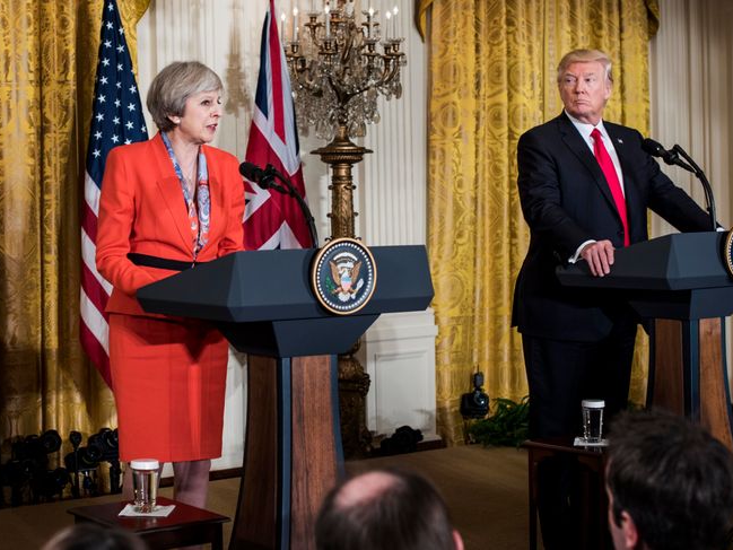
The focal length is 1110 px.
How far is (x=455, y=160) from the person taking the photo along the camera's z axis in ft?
23.5

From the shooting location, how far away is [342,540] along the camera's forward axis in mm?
1428

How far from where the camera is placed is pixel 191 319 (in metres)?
3.59

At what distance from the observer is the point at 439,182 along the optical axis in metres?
7.13

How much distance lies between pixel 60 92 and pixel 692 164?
3.38 metres

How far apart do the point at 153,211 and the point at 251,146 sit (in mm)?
2612

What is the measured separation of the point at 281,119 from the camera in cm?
612

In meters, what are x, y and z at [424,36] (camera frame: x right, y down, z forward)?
(0.37, -1.52, 7.10)

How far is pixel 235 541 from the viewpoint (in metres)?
3.27

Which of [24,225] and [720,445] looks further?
[24,225]

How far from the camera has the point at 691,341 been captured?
379cm

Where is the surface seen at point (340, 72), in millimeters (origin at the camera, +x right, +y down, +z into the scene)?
(-143, -1112, 6114)

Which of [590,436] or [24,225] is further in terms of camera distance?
[24,225]

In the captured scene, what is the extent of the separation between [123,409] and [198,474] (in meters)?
0.35

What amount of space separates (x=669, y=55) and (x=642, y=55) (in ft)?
1.04

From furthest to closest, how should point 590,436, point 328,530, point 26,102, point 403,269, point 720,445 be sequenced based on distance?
point 26,102 → point 590,436 → point 403,269 → point 720,445 → point 328,530

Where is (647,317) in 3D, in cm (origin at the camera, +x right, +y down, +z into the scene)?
(100, 15, 396)

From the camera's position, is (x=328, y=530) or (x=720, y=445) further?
(x=720, y=445)

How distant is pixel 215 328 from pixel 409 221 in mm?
3544

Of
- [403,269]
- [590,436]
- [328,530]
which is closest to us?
[328,530]

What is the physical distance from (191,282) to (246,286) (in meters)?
0.27

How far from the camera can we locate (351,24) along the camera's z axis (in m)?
6.16

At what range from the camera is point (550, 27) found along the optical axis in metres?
7.60
